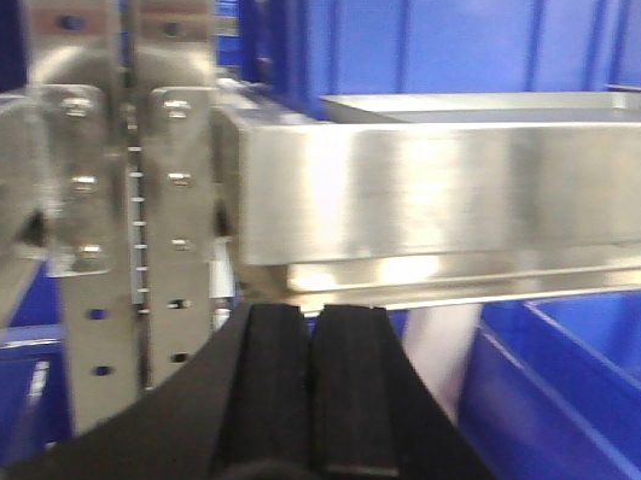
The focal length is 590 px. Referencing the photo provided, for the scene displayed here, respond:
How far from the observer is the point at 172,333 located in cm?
43.9

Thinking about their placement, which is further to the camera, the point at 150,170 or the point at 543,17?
the point at 543,17

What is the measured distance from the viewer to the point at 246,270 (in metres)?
0.343

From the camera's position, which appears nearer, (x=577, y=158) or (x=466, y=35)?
(x=577, y=158)

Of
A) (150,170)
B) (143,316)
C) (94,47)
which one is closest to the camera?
(94,47)

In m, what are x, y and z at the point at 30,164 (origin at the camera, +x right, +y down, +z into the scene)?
(-0.166, -0.043, 0.336)

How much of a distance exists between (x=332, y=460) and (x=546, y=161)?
0.853ft

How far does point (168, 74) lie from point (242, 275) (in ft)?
0.434

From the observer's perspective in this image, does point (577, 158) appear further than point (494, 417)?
No

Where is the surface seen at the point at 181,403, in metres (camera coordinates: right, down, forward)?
(-0.019, 0.022, 0.081)

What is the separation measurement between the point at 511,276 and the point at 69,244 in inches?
10.74

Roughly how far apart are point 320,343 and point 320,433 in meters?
0.023

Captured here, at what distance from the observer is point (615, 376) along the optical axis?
864 millimetres

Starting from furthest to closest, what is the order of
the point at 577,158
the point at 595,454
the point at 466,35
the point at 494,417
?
the point at 494,417
the point at 595,454
the point at 466,35
the point at 577,158

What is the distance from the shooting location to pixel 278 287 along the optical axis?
1.068 ft

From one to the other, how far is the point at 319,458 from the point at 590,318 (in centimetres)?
109.6

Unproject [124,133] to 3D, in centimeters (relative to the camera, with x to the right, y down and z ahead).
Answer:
(-12.2, -6.7, 36.7)

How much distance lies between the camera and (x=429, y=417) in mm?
84

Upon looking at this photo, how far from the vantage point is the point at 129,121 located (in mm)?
369

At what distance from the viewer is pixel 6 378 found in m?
0.811

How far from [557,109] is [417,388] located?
0.546 meters

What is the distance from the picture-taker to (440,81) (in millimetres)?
567

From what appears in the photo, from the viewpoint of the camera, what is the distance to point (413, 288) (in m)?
0.324
